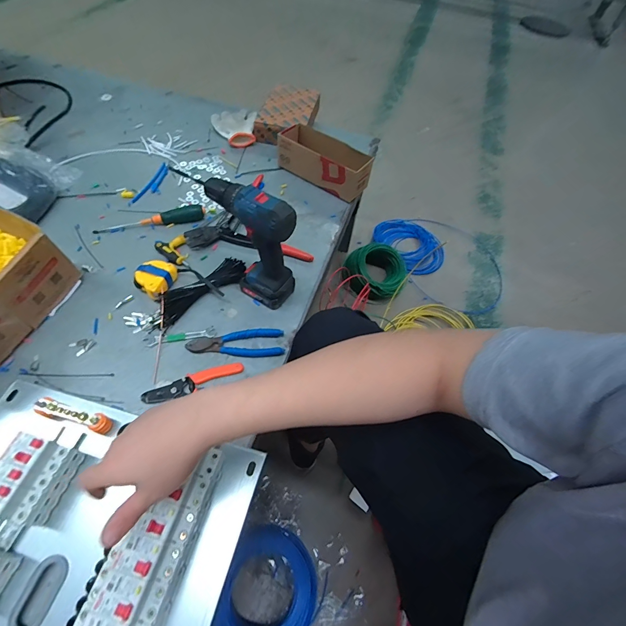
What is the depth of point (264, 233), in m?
0.550
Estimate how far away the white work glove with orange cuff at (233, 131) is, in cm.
93.8
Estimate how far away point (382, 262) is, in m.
1.127
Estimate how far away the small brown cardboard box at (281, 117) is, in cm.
96.7
